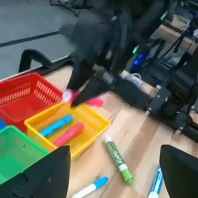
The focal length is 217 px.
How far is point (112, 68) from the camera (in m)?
0.322
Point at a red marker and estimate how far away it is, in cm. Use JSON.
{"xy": [69, 134], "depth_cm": 46.7}
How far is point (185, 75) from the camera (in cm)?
58.7
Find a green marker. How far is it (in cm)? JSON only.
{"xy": [118, 160], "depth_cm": 46.6}
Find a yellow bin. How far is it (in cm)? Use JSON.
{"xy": [82, 132], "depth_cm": 50.9}
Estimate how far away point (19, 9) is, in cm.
346.0
